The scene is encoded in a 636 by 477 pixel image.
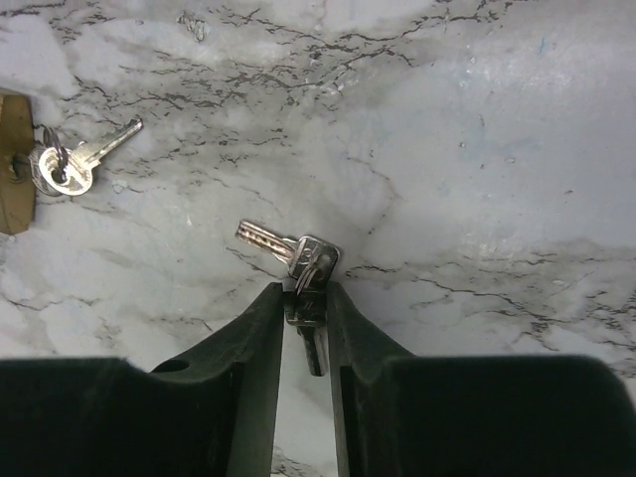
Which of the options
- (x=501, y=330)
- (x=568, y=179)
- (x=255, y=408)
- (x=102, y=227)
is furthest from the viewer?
(x=102, y=227)

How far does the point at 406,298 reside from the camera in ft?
0.483

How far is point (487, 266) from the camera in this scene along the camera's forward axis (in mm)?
137

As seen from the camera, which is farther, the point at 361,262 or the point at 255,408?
the point at 361,262

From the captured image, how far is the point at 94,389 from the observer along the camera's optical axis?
3.3 cm

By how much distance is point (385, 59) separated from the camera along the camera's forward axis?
123 mm

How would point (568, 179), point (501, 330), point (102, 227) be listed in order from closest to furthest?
point (568, 179) → point (501, 330) → point (102, 227)

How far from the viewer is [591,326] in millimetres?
136

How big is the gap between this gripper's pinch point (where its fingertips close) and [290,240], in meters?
0.020

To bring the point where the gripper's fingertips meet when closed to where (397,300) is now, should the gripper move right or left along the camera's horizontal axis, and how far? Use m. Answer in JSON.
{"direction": "right", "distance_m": 0.035}

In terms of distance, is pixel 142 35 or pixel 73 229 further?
pixel 73 229

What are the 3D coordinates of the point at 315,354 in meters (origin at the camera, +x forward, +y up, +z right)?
(0.161, -0.047, -0.002)

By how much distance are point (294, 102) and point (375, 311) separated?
83mm

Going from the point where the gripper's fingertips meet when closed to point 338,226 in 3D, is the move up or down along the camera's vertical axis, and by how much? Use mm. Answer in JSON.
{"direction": "up", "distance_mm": 25}

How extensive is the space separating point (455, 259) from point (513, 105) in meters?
0.053

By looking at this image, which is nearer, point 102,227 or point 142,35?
point 142,35

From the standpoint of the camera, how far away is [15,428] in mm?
31

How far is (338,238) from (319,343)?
4.6 centimetres

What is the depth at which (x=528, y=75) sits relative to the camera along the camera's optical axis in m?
0.116

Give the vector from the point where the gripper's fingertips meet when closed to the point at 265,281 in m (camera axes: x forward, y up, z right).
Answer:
(0.008, 0.003, -0.016)

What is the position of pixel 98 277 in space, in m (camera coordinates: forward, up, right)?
(0.175, -0.017, -0.100)

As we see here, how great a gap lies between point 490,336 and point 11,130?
7.80 inches

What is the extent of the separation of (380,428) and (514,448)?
0.011 m

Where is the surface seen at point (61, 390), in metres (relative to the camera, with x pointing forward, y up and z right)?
(0.033, -0.013, -0.022)

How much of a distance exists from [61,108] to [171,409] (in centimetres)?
15.5

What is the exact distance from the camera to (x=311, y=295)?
151 millimetres

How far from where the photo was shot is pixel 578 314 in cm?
13.6
